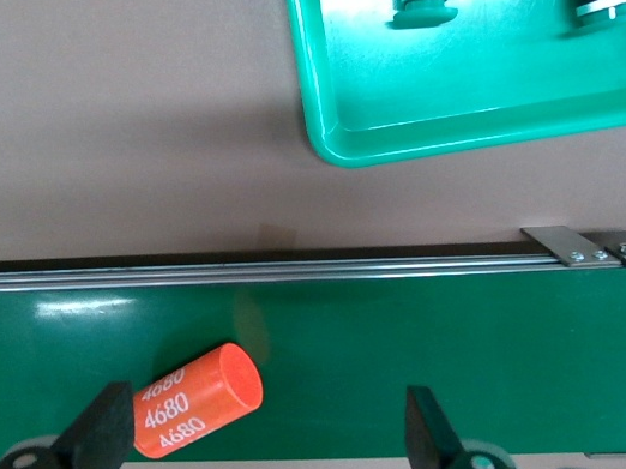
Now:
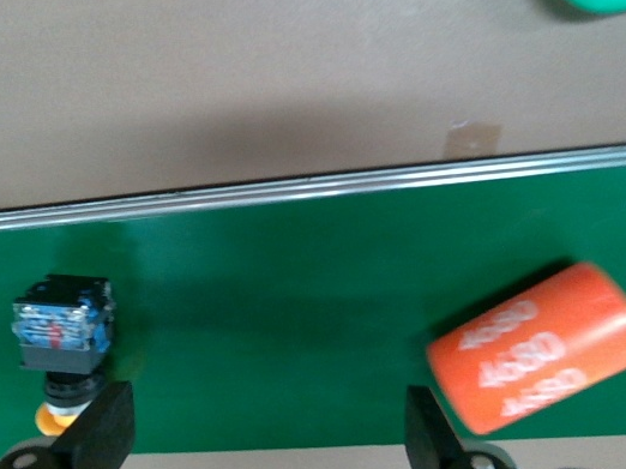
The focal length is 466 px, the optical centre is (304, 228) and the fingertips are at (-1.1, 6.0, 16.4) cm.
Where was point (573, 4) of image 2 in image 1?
[325, 159]
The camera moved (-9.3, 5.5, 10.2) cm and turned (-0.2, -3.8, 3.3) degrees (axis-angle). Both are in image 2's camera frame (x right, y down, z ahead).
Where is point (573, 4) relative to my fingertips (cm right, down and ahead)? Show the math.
Match in image 1: (325, 159)
Lens distortion: small
Without the rotation = (325, 159) rotated by (0.2, 3.8, -3.3) degrees = (352, 155)
Shift in x = 352 - 573 = -221 px
Pixels from centre = 352 - 304 = 48 px
Depth = (focal length * move right - pixels from centre * move ahead) / shift = (466 * (-9.3) - 48 * 10.2) / (-221) = (-4333.8 - 489.6) / (-221) = -4823.4 / (-221) = 21.8 cm
Right of the camera ≈ 12.8 cm
Down from the camera ≈ -10.7 cm
From the fingertips = (right, down, depth) - fingertips = (12.8, -10.7, 21.8) - (-1.1, 6.0, 16.4) = (13.9, -16.7, 5.4) cm
Between the fingers? no
